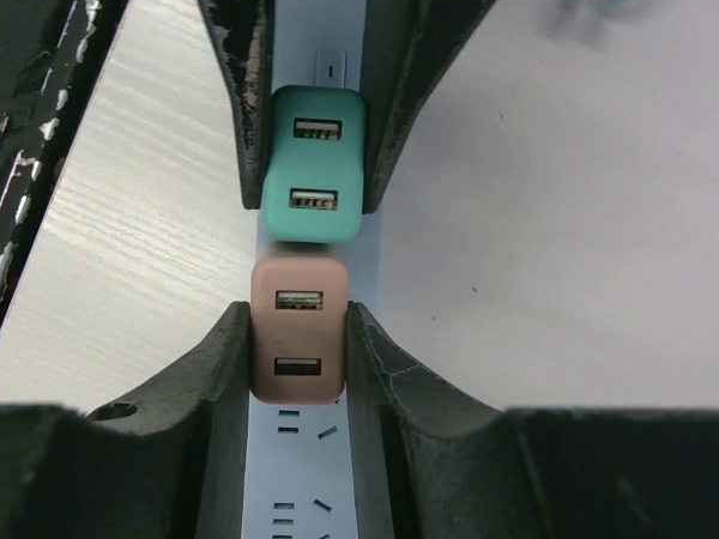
Seen from the camera, which is farther off, the teal plug or the white power strip at (297, 491)? Answer in JSON.
=> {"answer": "white power strip"}
Tell me how long the teal plug is, end to end. Give it in metres. Round it. Answer in JSON.
=> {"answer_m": 0.04}
What's the distance between the white power strip at (297, 491) and the teal plug at (312, 198)? Give it in metres. Round it. Answer in JSON.
=> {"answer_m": 0.12}
Would the teal plug go between two walls 0.05m apart? Answer in JSON.
=> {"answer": true}
